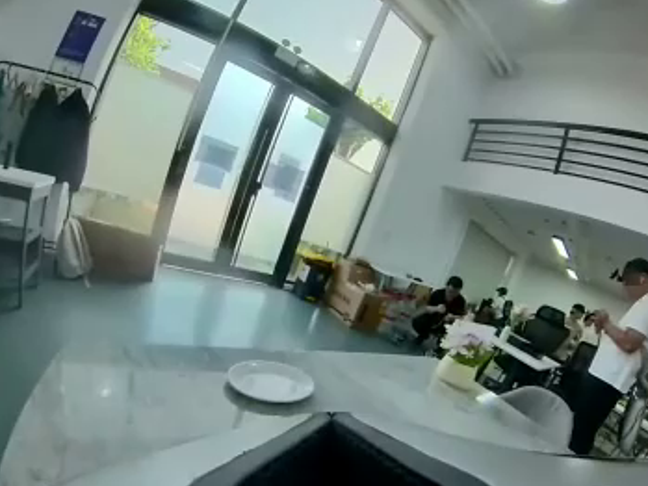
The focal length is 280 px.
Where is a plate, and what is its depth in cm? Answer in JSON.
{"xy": [272, 383], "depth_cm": 52.8}
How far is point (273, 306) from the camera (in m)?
2.922
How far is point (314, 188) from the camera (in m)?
3.375
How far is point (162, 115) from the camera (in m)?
2.291
